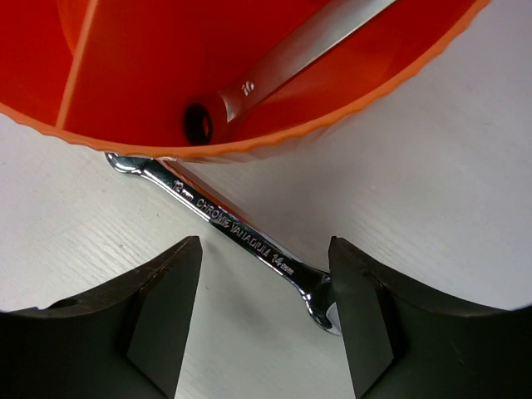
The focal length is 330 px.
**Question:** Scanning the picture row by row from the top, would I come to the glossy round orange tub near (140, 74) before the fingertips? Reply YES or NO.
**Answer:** YES.

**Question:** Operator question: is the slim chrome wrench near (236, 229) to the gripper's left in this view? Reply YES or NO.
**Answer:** YES.

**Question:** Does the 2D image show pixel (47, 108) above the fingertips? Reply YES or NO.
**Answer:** YES.

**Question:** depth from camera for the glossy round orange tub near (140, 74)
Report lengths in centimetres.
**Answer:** Its depth is about 8.7 cm.

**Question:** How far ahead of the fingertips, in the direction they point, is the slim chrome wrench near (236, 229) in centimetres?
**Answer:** About 0.7 cm, forward only.

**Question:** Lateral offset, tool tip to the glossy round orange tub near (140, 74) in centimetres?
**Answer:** Something like 3.3 cm left.

